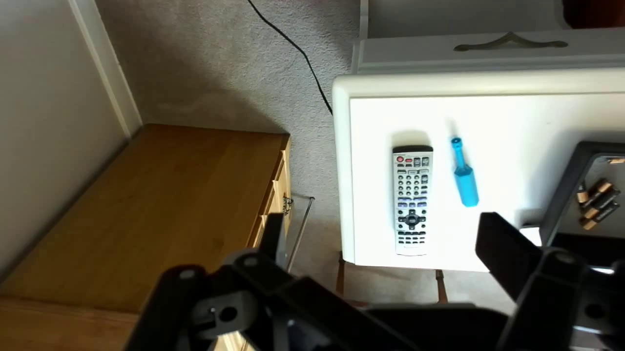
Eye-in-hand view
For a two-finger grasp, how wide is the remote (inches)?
1.8
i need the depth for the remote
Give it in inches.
19.5
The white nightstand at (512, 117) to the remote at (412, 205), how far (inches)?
6.5
